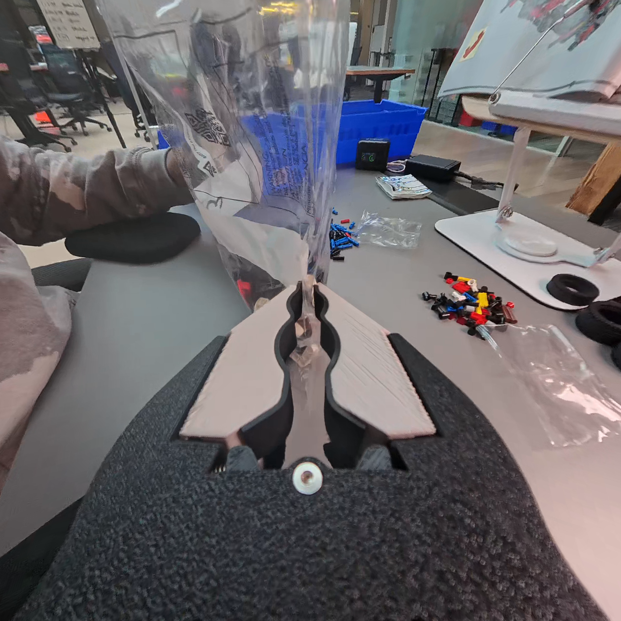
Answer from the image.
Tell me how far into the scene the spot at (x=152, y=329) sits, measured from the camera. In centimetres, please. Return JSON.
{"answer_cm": 27.5}

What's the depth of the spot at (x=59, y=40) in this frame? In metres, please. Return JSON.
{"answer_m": 1.563}

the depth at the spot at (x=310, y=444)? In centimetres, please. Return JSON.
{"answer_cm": 19.2}

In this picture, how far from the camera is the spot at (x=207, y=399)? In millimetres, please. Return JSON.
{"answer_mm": 72}

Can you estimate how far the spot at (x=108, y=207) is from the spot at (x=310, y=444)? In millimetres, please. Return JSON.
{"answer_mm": 428}

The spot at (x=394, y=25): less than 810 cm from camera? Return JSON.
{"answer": true}

